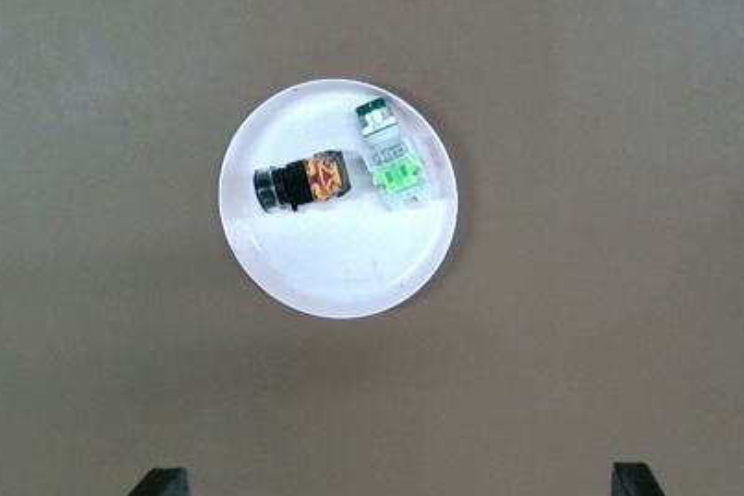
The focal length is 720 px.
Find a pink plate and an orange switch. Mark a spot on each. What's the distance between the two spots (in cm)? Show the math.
Pink plate: pixel (338, 281), depth ≈ 57.2 cm
Orange switch: pixel (307, 183), depth ≈ 53.4 cm
Offset in the image plane ≈ 7.9 cm
Depth offset = 57.2 − 53.4 = 3.8 cm
Total distance = √(offset in the image plane² + depth offset²) = √(7.9² + 3.8²) = 8.8 cm
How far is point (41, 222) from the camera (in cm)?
58.4
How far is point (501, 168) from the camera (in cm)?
55.3
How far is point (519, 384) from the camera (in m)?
0.576
